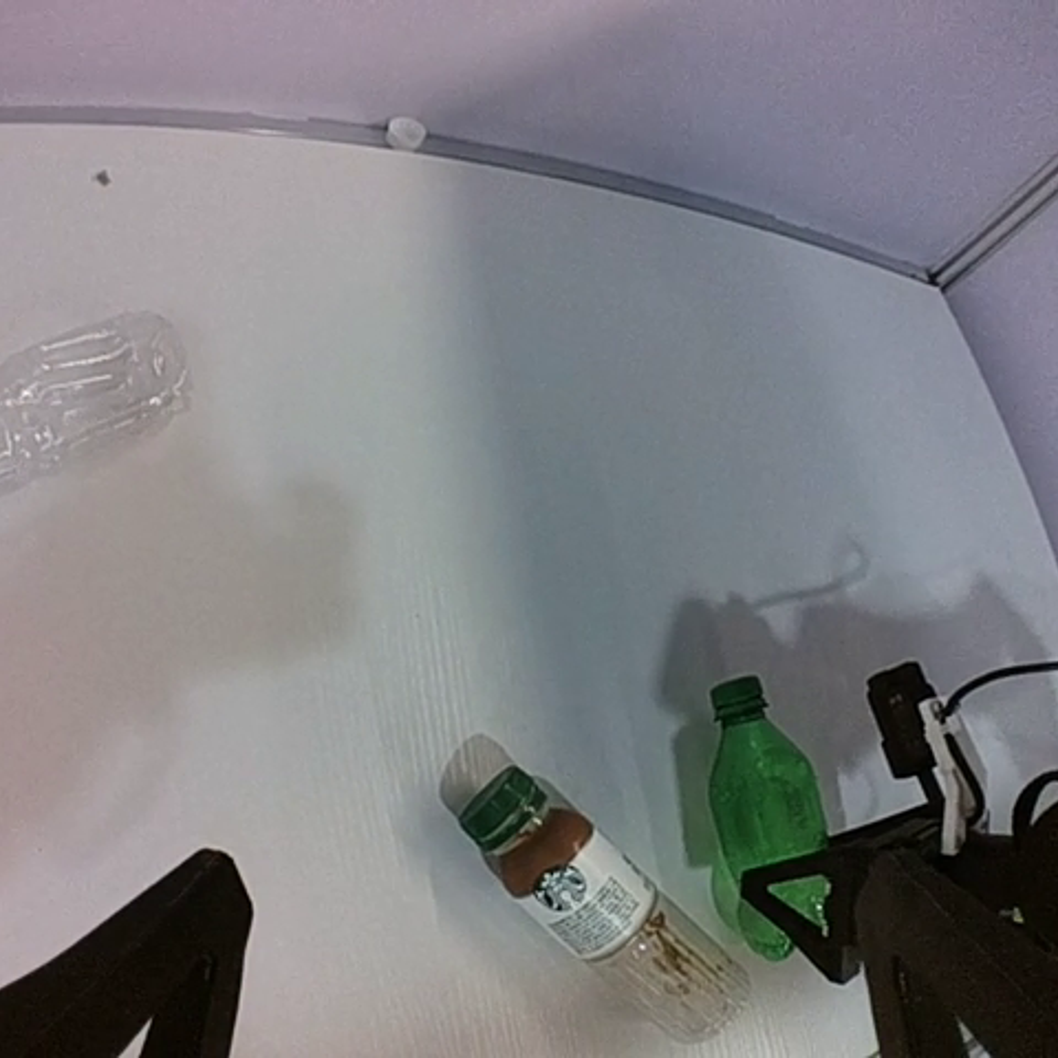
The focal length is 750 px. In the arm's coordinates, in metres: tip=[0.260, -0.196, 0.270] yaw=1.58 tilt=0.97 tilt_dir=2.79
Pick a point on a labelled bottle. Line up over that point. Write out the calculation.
Labelled bottle: at (547, 854)
Going straight down, the gripper lands at: (292, 857)
Offset right in the picture ~ 0.105 m
Offset up in the picture ~ 0.008 m
Picture right, in the arm's axes = (cos(yaw), sin(yaw)) = (cos(1.58), sin(1.58)) = (-0.009, 1.000)
Picture up, in the arm's axes = (-sin(yaw), cos(yaw)) = (-1.000, -0.009)
Move = offset right * picture right + offset up * picture up = 0.105 * (-0.009, 1.000) + 0.008 * (-1.000, -0.009) = (-0.009, 0.105) m
Goal = tip + move = (0.260, -0.196) + (-0.009, 0.105) = (0.251, -0.091) m
Distance to move = sqrt((-0.009)**2 + 0.105**2) = 0.105 m
Already lined up (within 0.02 m)? 0.105 >= 0.02, so no
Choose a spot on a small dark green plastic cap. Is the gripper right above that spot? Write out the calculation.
Small dark green plastic cap: at (503, 805)
Going straight down, the gripper lands at: (292, 857)
Offset right in the picture ~ 0.086 m
Offset up in the picture ~ 0.030 m
Picture right, in the arm's axes = (cos(yaw), sin(yaw)) = (cos(1.58), sin(1.58)) = (-0.009, 1.000)
Picture up, in the arm's axes = (-sin(yaw), cos(yaw)) = (-1.000, -0.009)
Move = offset right * picture right + offset up * picture up = 0.086 * (-0.009, 1.000) + 0.030 * (-1.000, -0.009) = (-0.031, 0.086) m
Goal = tip + move = (0.260, -0.196) + (-0.031, 0.086) = (0.229, -0.110) m
Distance to move = sqrt((-0.031)**2 + 0.086**2) = 0.091 m
Lined up (within 0.02 m)? 0.091 >= 0.02, so no
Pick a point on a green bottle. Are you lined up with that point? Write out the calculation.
Green bottle: at (763, 792)
Going straight down, the gripper lands at: (292, 857)
Offset right in the picture ~ 0.230 m
Offset up in the picture ~ 0.037 m
Picture right, in the arm's axes = (cos(yaw), sin(yaw)) = (cos(1.58), sin(1.58)) = (-0.009, 1.000)
Picture up, in the arm's axes = (-sin(yaw), cos(yaw)) = (-1.000, -0.009)
Move = offset right * picture right + offset up * picture up = 0.230 * (-0.009, 1.000) + 0.037 * (-1.000, -0.009) = (-0.039, 0.230) m
Goal = tip + move = (0.260, -0.196) + (-0.039, 0.230) = (0.221, 0.034) m
Distance to move = sqrt((-0.039)**2 + 0.230**2) = 0.233 m
Lined up (within 0.02 m)? 0.233 >= 0.02, so no
